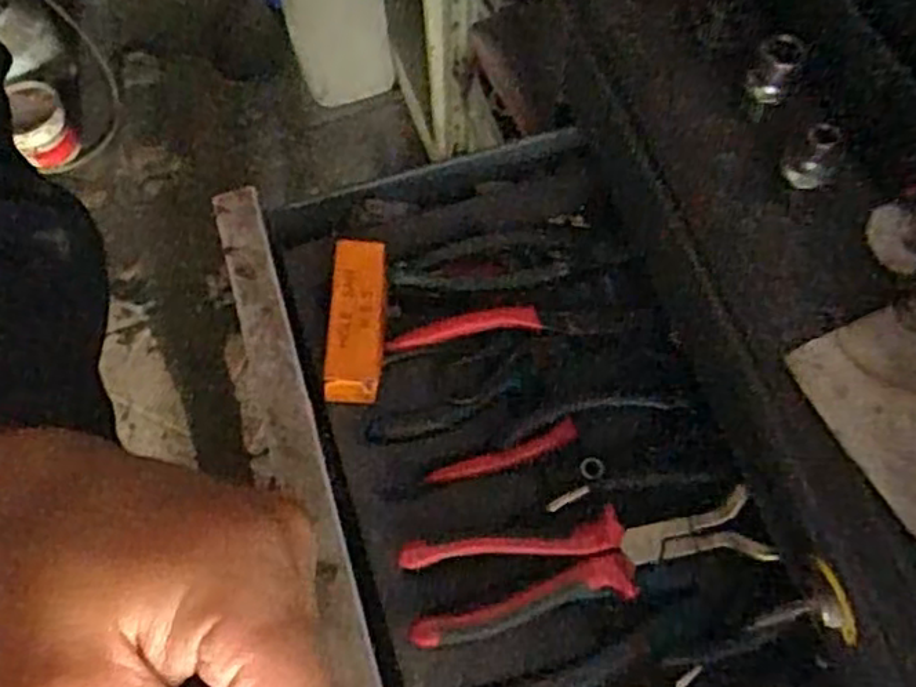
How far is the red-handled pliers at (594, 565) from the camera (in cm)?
39.3
